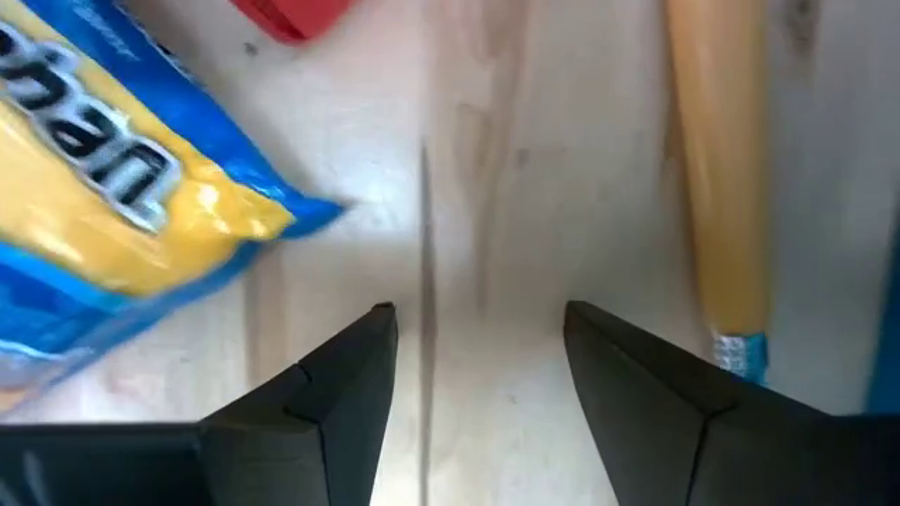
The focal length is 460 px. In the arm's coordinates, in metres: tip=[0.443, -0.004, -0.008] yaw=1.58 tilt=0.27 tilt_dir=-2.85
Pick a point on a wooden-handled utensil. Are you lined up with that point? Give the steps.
Wooden-handled utensil: at (717, 169)
Going straight down, the gripper lands at: (491, 329)
Error right in the picture ≈ 0.043 m
Error up in the picture ≈ 0.037 m
Picture right, in the arm's axes = (cos(yaw), sin(yaw)) = (cos(1.58), sin(1.58)) = (-0.009, 1.000)
Picture up, in the arm's axes = (-sin(yaw), cos(yaw)) = (-1.000, -0.009)
Move = error right * picture right + error up * picture up = 0.043 * (-0.009, 1.000) + 0.037 * (-1.000, -0.009) = (-0.037, 0.043) m
New position = tip + move = (0.443, -0.004) + (-0.037, 0.043) = (0.406, 0.039) m
Length of the move = sqrt((-0.037)^2 + 0.043^2) = 0.057 m
Lined up (within 0.02 m)? 0.057 >= 0.02, so no
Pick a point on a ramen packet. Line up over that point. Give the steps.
Ramen packet: at (113, 183)
Going straight down, the gripper lands at: (491, 329)
Error right in the picture ≈ -0.060 m
Error up in the picture ≈ 0.033 m
Picture right, in the arm's axes = (cos(yaw), sin(yaw)) = (cos(1.58), sin(1.58)) = (-0.009, 1.000)
Picture up, in the arm's axes = (-sin(yaw), cos(yaw)) = (-1.000, -0.009)
Move = error right * picture right + error up * picture up = -0.060 * (-0.009, 1.000) + 0.033 * (-1.000, -0.009) = (-0.032, -0.060) m
New position = tip + move = (0.443, -0.004) + (-0.032, -0.060) = (0.411, -0.064) m
Length of the move = sqrt((-0.032)^2 + (-0.060)^2) = 0.068 m
Already lined up (within 0.02 m)? 0.068 >= 0.02, so no
